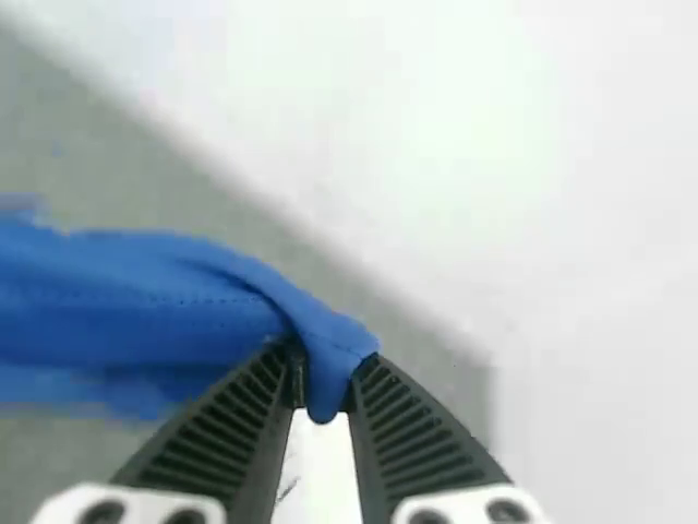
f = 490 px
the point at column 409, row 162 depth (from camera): 0.508 m.
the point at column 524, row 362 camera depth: 0.655 m.
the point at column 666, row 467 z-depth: 0.444 m.
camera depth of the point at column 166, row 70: 0.495 m.
